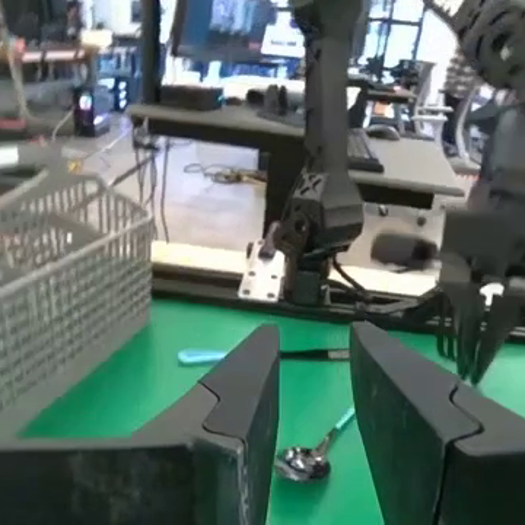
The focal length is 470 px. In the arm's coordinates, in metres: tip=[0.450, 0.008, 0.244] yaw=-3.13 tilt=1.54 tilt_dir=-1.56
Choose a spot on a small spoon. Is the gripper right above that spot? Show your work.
Small spoon: pixel (302, 464)
Spot straight below the gripper: below the picture
Error right in the picture: about 0.029 m
Error up in the picture: about 0.193 m
Picture right, in the arm's axes = (cos(yaw), sin(yaw)) = (cos(-3.13), sin(-3.13)) = (-1.000, -0.012)
Picture up, in the arm's axes = (-sin(yaw), cos(yaw)) = (0.012, -1.000)
Move = error right * picture right + error up * picture up = 0.029 * (-1.000, -0.012) + 0.193 * (0.012, -1.000) = (-0.027, -0.193) m
New position = tip + move = (0.450, 0.008) + (-0.027, -0.193) = (0.423, -0.185) m
Length of the move = sqrt((-0.027)^2 + (-0.193)^2) = 0.195 m
Lined up (within 0.02 m)? 0.195 >= 0.02, so no
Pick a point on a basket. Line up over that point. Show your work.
Basket: pixel (13, 290)
Spot straight below the gripper: below the picture
Error right in the picture: about -0.195 m
Error up in the picture: about 0.216 m
Picture right, in the arm's axes = (cos(yaw), sin(yaw)) = (cos(-3.13), sin(-3.13)) = (-1.000, -0.012)
Picture up, in the arm's axes = (-sin(yaw), cos(yaw)) = (0.012, -1.000)
Move = error right * picture right + error up * picture up = -0.195 * (-1.000, -0.012) + 0.216 * (0.012, -1.000) = (0.198, -0.214) m
New position = tip + move = (0.450, 0.008) + (0.198, -0.214) = (0.648, -0.206) m
Length of the move = sqrt(0.198^2 + (-0.214)^2) = 0.292 m
Lined up to begin with (within 0.02 m)? 0.292 >= 0.02, so no
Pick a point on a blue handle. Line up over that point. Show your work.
Blue handle: pixel (191, 356)
Spot straight below the gripper: below the picture
Error right in the picture: about -0.081 m
Error up in the picture: about 0.331 m
Picture right, in the arm's axes = (cos(yaw), sin(yaw)) = (cos(-3.13), sin(-3.13)) = (-1.000, -0.012)
Picture up, in the arm's axes = (-sin(yaw), cos(yaw)) = (0.012, -1.000)
Move = error right * picture right + error up * picture up = -0.081 * (-1.000, -0.012) + 0.331 * (0.012, -1.000) = (0.085, -0.330) m
New position = tip + move = (0.450, 0.008) + (0.085, -0.330) = (0.535, -0.322) m
Length of the move = sqrt(0.085^2 + (-0.330)^2) = 0.341 m
Lined up to begin with (within 0.02 m)? 0.341 >= 0.02, so no
